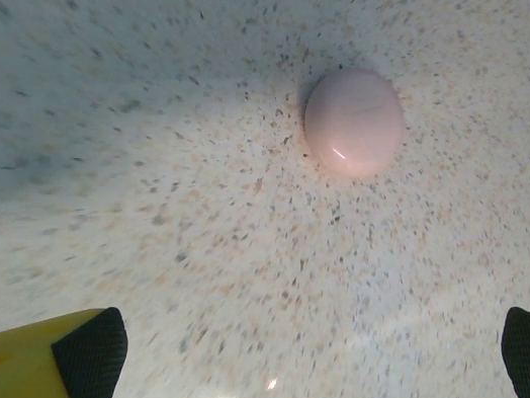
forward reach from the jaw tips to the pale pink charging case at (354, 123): 98 millimetres.
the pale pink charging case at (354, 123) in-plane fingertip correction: Right 17 millimetres, up 19 millimetres.
